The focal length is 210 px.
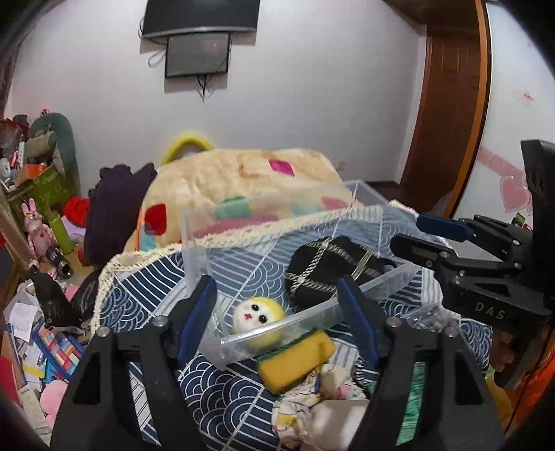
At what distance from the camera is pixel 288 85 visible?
128.9cm

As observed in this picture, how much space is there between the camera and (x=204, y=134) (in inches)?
51.47

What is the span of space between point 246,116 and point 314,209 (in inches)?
50.76

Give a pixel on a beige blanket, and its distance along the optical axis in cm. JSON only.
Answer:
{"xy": [242, 180], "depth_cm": 63.7}

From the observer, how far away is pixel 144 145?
1179 millimetres

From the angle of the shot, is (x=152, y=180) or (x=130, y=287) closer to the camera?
(x=130, y=287)

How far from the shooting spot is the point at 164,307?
0.209 meters

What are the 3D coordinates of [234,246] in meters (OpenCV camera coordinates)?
(-0.061, 0.030, 0.292)

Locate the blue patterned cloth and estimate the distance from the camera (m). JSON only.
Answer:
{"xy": [138, 305], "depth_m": 0.205}

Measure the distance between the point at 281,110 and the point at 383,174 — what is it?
1.402 metres

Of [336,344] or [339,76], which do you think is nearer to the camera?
[336,344]

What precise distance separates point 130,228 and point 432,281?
27.28 inches

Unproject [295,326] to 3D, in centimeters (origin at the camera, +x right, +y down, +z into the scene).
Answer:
(1.3, 7.6, 14.6)

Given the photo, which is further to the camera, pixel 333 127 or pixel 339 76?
pixel 333 127

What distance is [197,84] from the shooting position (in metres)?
1.083

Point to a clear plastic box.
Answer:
(368, 205)

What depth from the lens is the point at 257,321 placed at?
169 millimetres

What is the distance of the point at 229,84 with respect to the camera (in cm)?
115.8

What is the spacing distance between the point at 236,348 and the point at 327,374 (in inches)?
3.17

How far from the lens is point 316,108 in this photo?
4.805 feet
